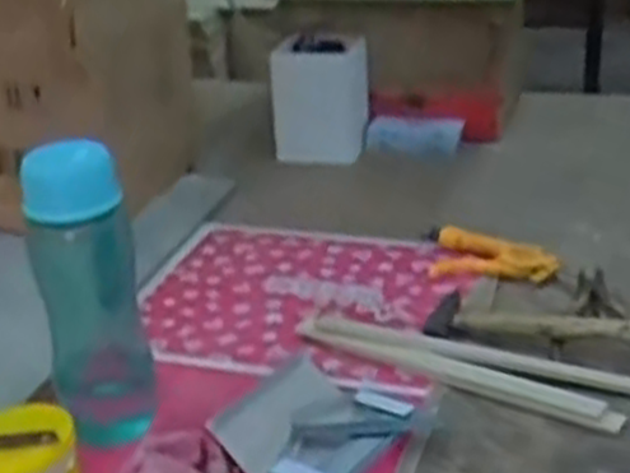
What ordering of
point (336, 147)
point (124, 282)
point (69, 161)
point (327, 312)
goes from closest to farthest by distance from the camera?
point (69, 161), point (124, 282), point (327, 312), point (336, 147)

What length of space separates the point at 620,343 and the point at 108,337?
0.415 meters

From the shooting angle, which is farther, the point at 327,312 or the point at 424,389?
the point at 327,312

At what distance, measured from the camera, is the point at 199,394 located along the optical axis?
0.815 meters

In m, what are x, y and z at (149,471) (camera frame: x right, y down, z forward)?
(-0.116, 0.163, 0.674)

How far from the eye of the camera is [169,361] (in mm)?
850

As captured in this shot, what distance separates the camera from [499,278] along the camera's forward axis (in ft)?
3.169

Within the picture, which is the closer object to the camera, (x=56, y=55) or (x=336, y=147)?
(x=56, y=55)

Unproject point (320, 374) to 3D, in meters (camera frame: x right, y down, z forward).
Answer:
(0.004, 0.115, 0.809)

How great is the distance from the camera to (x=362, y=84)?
1.311m

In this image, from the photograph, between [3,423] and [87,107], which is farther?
[87,107]

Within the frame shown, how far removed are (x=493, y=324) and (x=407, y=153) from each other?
1.622 feet

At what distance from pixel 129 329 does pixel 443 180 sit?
666mm

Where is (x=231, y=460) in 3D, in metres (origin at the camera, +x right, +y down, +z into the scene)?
(-0.062, 0.164, 0.709)

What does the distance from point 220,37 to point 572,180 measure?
3.730 ft

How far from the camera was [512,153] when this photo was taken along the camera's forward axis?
1278 mm

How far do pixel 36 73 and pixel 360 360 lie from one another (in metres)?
0.452

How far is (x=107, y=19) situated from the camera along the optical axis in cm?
107.4

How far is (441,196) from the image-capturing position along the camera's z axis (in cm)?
132.2

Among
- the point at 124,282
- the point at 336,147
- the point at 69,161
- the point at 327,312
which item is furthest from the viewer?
the point at 336,147

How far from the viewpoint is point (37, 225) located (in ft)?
2.248

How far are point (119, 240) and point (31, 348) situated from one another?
17.7 cm

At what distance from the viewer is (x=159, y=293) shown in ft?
3.220
